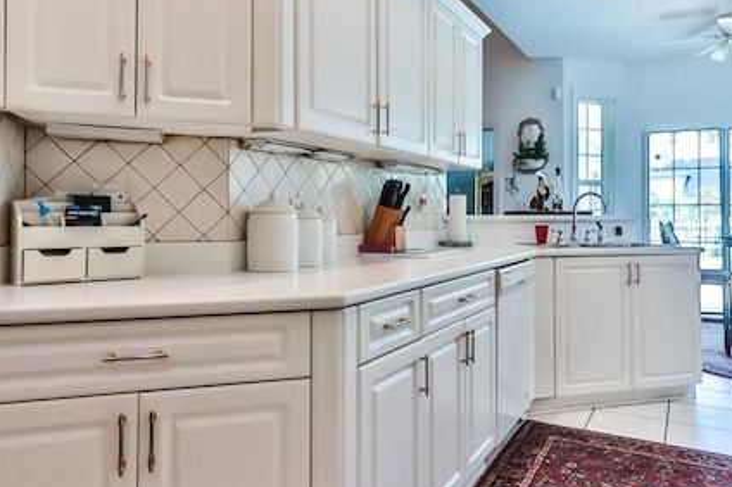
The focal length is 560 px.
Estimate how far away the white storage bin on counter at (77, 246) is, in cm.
160.5
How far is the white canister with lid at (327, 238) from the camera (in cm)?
230.1
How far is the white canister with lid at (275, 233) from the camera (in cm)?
192.5
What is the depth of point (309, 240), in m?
2.121
